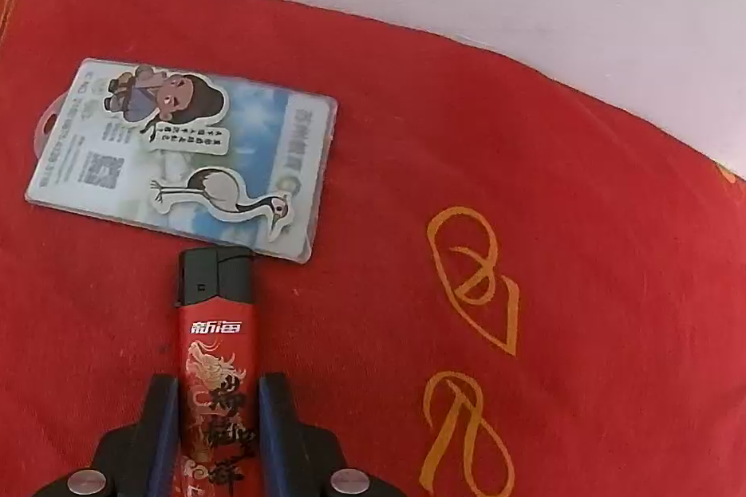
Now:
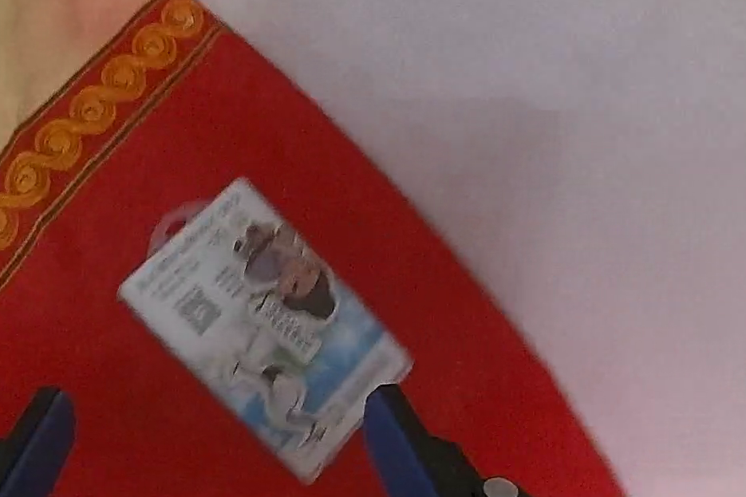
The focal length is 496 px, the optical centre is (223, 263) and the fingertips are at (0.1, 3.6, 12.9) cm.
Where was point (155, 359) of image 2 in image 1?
[85, 232]
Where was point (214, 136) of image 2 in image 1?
[48, 49]
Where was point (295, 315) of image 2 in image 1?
[190, 124]
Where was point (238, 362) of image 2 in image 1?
[161, 188]
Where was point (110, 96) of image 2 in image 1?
out of view
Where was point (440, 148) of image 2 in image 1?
out of view
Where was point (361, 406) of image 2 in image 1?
[311, 165]
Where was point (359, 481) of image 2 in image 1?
[360, 235]
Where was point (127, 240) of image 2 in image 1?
[16, 158]
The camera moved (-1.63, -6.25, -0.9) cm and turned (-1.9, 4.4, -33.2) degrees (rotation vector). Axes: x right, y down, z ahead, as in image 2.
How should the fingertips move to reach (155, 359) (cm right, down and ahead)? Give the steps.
Match in image 1: (85, 232)
Lens distortion: small
Without the rotation = (85, 232) rotated by (1.9, -4.4, 33.2) degrees = (90, 132)
Parallax in y = 132 - 359 = -227 px
Pixels from centre = 132 - 263 = -131 px
Depth = (focal length * move down - pixels from centre * move ahead) / parallax = (496 * (-6.25) - (-131) * (-0.9)) / (-227) = (-3100 - 117.9) / (-227) = -3217.9 / (-227) = 14.2 cm
Right of the camera = (x - centre x) * depth / focal length = (155 - 223) * 14.2 / 496 = -1.9 cm
Down from the camera = (y - centre y) * depth / focal length = (359 - 263) * 14.2 / 496 = 2.7 cm
Offset = (right, down, depth) - fingertips = (-1.9, 2.7, 14.2) - (0.1, 3.6, 12.9) = (-2.0, -0.9, 1.3) cm
Between the fingers? maybe
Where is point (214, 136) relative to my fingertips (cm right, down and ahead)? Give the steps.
Match in image 1: (48, 49)
Lens distortion: too large to triangulate
Depth by eye ≈ 15.4 cm
Right of the camera = (x - centre x) * depth / focal length = (214 - 223) * 15.4 / 496 = -0.3 cm
Down from the camera = (y - centre y) * depth / focal length = (136 - 263) * 15.4 / 496 = -3.9 cm
Offset = (right, down, depth) - fingertips = (-0.3, -3.9, 15.4) - (0.1, 3.6, 12.9) = (-0.4, -7.5, 2.5) cm
Between the fingers? no
